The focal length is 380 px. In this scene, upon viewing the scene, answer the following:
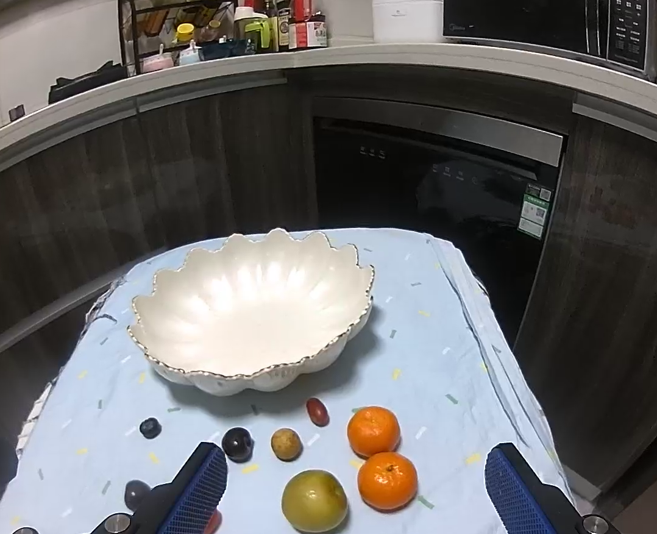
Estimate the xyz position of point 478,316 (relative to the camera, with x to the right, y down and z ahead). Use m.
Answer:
(0.182, 0.055, 0.429)

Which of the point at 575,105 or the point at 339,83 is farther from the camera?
the point at 339,83

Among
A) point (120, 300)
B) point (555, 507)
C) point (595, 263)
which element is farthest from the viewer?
point (120, 300)

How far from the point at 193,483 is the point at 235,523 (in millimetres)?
215

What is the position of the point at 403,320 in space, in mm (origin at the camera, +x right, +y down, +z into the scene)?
(89, 64, 440)

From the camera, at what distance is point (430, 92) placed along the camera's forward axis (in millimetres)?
586

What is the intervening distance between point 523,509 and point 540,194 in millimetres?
530

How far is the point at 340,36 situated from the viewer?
35.28 inches

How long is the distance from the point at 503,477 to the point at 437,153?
24.35 inches

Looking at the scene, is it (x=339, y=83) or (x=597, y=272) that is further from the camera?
(x=339, y=83)

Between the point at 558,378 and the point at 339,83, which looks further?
the point at 339,83

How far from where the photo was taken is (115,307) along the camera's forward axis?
50.6 cm

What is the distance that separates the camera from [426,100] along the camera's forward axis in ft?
1.966

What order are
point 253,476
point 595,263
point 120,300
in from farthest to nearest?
point 120,300 > point 595,263 > point 253,476

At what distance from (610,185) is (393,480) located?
461mm

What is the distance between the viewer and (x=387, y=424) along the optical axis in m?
0.278

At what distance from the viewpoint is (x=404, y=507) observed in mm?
238

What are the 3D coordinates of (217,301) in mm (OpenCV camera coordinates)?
(-150, 42, 490)

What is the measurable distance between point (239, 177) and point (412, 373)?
2.144 ft

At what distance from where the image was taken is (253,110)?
2.634ft

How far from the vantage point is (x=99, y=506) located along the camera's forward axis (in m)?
0.241

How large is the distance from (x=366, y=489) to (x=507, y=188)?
0.490m

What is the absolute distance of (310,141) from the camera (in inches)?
35.38
